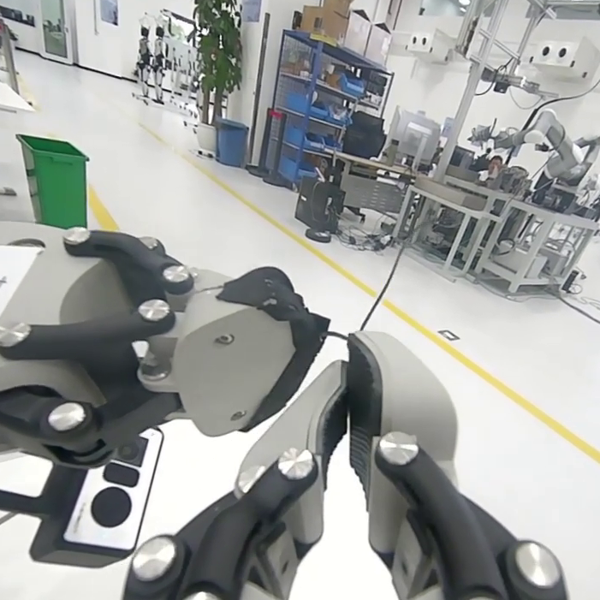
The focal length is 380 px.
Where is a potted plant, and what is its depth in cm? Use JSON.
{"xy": [215, 1], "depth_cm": 429.5}
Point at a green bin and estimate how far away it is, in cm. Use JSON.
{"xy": [56, 168], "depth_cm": 192.8}
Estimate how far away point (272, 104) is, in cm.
478.2
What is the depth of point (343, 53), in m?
4.320
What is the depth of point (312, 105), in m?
4.609
